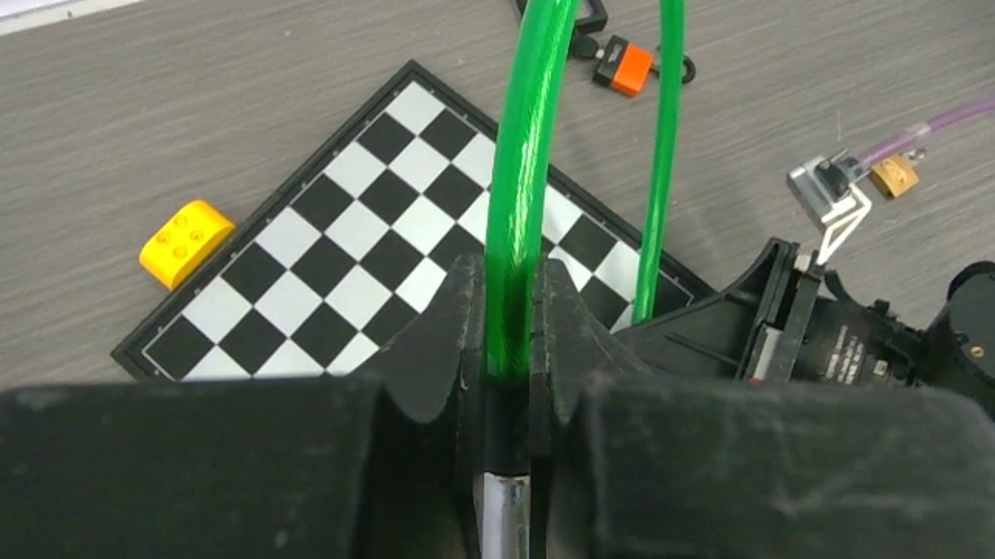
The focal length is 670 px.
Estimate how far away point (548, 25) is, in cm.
13.0
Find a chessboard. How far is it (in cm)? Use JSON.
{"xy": [322, 276], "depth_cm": 49.4}
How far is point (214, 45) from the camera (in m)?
0.575
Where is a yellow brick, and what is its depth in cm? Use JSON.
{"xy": [186, 240], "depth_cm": 47.7}
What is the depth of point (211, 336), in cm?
47.2
